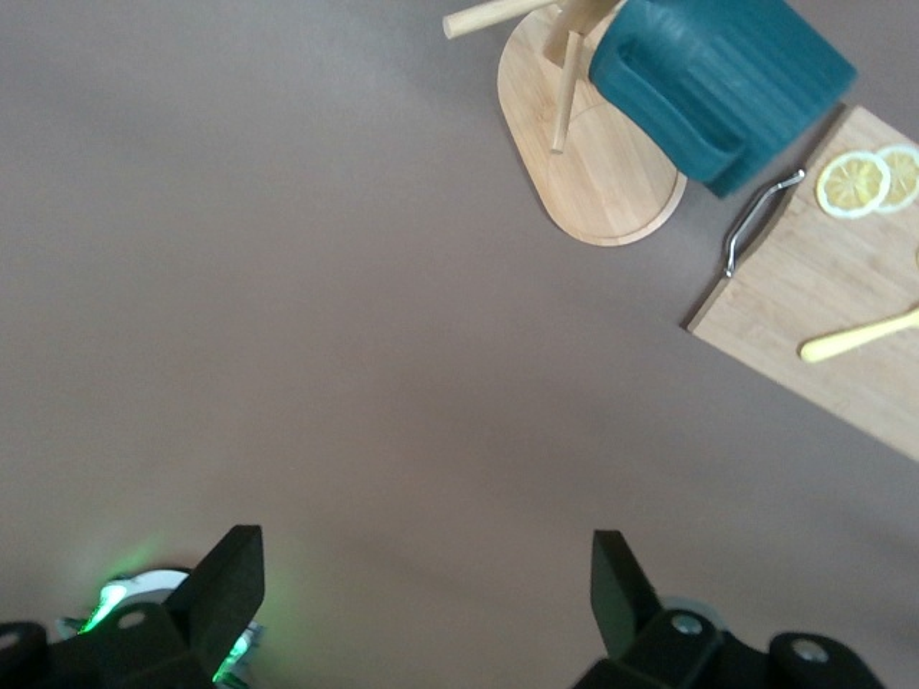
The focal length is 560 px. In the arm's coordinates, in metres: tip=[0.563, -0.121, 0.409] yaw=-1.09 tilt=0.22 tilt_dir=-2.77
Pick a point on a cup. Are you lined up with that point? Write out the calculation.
Cup: pixel (718, 79)
Spot straight below the gripper: (462, 286)
Gap right in the image ~ 0.124 m
Gap up in the image ~ 0.146 m
Image right, in the arm's axes = (cos(yaw), sin(yaw)) = (cos(-1.09), sin(-1.09)) = (0.462, -0.887)
Image up, in the arm's axes = (-sin(yaw), cos(yaw)) = (0.887, 0.462)
Move = gap right * image right + gap up * image up = 0.124 * (0.462, -0.887) + 0.146 * (0.887, 0.462) = (0.187, -0.043) m
New position = tip + move = (0.563, -0.121) + (0.187, -0.043) = (0.750, -0.164) m
Distance to move = sqrt(0.187**2 + (-0.043)**2) = 0.192 m
Lined up (within 0.02 m)? 0.192 >= 0.02, so no
